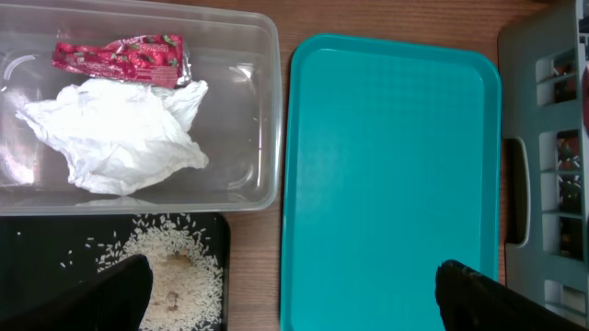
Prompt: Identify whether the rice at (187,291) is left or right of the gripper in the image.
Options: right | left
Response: left

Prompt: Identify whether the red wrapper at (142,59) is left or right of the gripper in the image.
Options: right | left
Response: left

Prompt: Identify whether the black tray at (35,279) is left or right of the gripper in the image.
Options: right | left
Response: left

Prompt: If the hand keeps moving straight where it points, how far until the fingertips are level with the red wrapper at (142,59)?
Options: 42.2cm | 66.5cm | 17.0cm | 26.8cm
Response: 26.8cm

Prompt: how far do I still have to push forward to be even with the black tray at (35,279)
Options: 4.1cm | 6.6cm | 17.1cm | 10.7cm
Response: 17.1cm

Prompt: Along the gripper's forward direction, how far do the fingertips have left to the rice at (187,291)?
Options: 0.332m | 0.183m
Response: 0.183m

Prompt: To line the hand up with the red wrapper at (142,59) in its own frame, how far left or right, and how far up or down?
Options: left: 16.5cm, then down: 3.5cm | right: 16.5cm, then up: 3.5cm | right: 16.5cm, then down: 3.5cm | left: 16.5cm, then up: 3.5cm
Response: left: 16.5cm, then up: 3.5cm

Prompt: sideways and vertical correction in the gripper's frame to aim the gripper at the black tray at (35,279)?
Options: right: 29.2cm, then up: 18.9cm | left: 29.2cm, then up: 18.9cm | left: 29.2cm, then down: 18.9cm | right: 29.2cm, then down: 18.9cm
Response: left: 29.2cm, then down: 18.9cm

